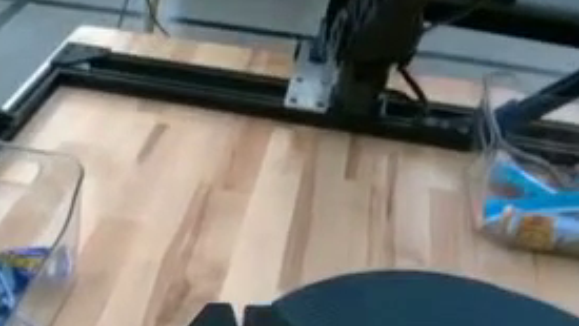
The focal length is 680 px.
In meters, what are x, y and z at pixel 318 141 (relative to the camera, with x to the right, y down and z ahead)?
(0.026, -0.020, 0.707)

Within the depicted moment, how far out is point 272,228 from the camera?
59.7cm

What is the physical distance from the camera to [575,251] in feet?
2.030

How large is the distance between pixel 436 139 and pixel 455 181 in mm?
70

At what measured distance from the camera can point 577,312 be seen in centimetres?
56.1

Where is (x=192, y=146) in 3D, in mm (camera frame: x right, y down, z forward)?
(-99, -17, 681)

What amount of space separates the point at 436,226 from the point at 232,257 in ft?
0.611

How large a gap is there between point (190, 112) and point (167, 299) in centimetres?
26.2

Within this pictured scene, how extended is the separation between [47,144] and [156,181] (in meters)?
0.125

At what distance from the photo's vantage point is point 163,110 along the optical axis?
28.51 inches

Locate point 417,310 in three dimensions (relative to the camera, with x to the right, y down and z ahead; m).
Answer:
(0.096, 0.114, 0.540)

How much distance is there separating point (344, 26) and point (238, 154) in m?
0.193

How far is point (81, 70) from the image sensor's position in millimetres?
770

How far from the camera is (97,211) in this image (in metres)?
0.588

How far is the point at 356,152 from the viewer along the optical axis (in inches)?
27.57

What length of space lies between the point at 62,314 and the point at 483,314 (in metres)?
0.322

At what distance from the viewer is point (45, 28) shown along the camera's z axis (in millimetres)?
2667

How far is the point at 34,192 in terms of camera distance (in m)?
0.594
